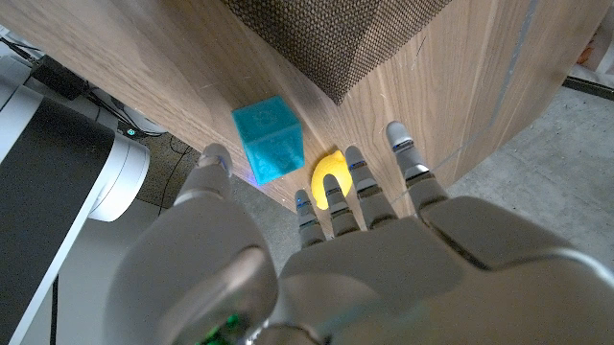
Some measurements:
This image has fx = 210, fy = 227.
Treated as a south-up map, would the black netting at (336, 36) lie to the north of the blue block at (267, 124)? -> No
With a gradient filter shading the upper part of the frame, which of the blue block at (267, 124) or the black netting at (336, 36) receives heavier shading? -> The black netting
